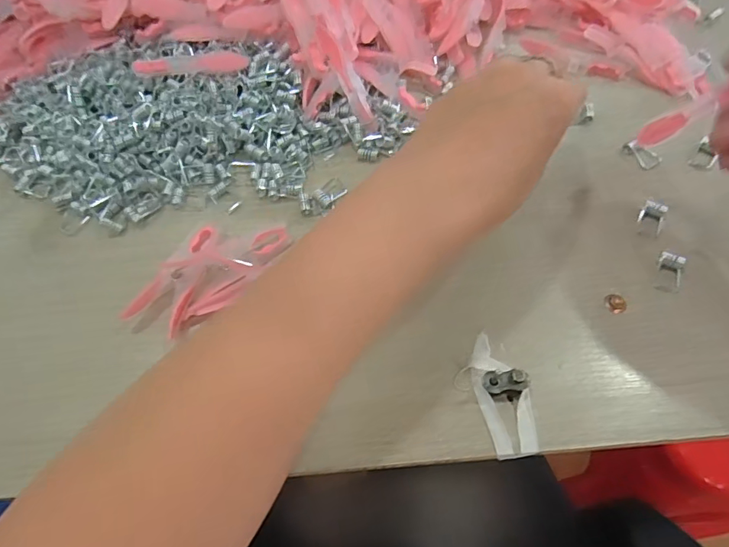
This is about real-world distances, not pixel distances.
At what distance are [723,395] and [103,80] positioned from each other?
0.437 meters

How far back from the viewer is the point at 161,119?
32.1cm

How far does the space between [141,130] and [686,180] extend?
1.185 ft

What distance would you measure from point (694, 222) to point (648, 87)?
11.7 centimetres

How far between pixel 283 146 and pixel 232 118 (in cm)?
4.0

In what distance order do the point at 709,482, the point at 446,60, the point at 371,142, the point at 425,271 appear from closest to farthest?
the point at 425,271
the point at 371,142
the point at 446,60
the point at 709,482

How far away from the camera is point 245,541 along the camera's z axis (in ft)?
0.605

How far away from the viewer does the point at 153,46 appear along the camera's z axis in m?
0.349

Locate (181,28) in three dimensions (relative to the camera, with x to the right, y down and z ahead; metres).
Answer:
(-0.137, -0.183, 0.349)

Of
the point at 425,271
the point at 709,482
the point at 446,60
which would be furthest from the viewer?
the point at 709,482

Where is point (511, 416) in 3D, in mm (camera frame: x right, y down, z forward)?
(76, 74, 249)

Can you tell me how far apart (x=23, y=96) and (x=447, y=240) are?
34.5cm

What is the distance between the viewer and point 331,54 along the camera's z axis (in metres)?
0.328

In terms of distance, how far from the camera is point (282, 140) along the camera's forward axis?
0.328m

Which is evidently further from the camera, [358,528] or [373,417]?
[358,528]

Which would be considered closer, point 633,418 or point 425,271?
point 425,271

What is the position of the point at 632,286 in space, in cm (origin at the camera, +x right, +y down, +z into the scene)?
(15.6, 0.8, 28.8)

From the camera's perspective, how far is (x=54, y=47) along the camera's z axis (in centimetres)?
35.6

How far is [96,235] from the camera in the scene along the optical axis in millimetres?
304

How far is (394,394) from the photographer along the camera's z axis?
0.837 feet

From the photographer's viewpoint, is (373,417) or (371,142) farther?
(371,142)

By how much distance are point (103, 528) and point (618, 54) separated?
1.390ft

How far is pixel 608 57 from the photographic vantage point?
363 mm
